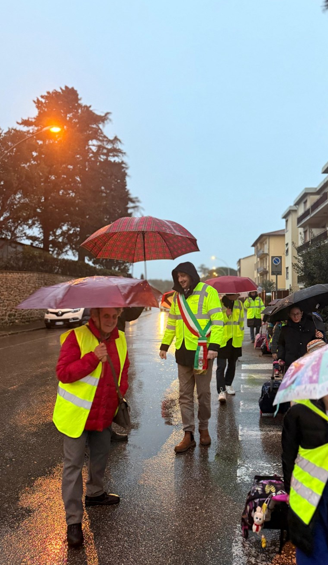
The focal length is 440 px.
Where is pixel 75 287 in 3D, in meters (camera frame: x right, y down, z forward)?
(-0.56, 0.03, 2.81)

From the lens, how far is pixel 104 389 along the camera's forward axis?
3159 millimetres

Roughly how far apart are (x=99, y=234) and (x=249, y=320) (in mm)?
10491

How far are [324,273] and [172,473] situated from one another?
32.5 ft

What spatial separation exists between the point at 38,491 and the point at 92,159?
117 feet

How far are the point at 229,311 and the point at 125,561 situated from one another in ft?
16.0

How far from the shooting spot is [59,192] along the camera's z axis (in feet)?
106

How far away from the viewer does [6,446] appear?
4849mm

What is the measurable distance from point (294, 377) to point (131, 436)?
12.3ft

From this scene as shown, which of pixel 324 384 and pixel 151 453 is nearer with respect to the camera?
pixel 324 384

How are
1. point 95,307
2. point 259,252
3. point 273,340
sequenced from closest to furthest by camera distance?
1. point 95,307
2. point 273,340
3. point 259,252

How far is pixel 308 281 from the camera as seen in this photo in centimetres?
1342

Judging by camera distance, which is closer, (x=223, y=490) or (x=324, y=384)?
(x=324, y=384)

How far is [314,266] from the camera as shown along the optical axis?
12.9m

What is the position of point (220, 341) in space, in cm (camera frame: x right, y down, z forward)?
(59, 61, 456)

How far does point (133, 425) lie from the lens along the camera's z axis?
5695mm

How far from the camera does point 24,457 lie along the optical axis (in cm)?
451

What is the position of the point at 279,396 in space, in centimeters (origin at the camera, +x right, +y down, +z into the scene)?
(49, 48, 186)

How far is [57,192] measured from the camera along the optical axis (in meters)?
32.0

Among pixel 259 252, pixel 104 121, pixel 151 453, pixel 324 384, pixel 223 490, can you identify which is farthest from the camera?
pixel 259 252

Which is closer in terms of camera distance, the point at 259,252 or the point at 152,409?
the point at 152,409

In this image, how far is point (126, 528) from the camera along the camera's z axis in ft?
10.3

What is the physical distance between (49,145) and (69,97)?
7.72 meters
